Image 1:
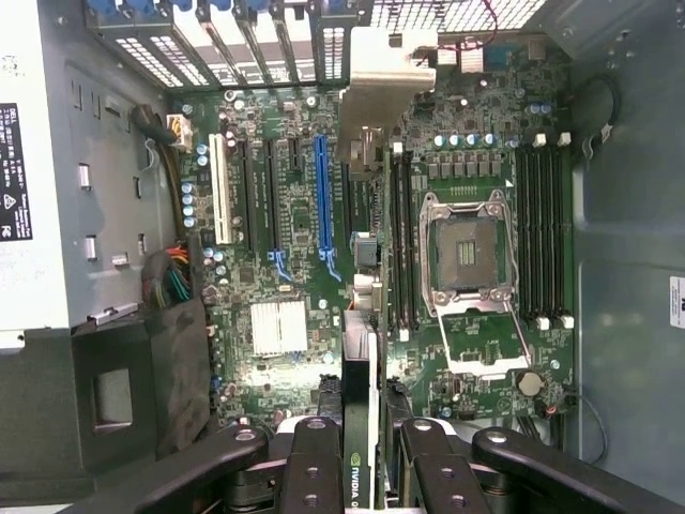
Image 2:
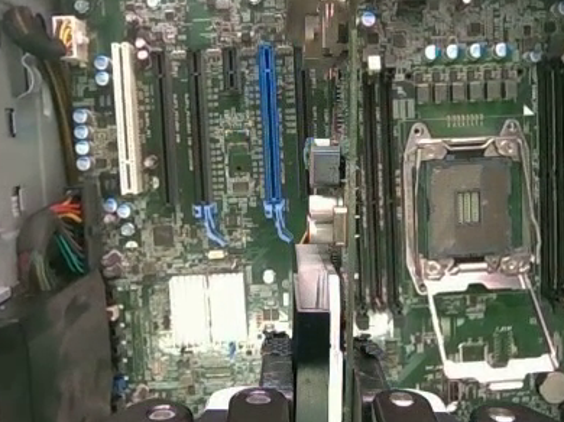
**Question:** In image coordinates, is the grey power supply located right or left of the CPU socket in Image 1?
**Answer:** left

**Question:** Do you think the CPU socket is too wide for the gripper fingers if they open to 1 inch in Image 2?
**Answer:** yes

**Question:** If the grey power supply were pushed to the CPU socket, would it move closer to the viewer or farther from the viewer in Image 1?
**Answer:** farther

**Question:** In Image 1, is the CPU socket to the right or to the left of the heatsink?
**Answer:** right

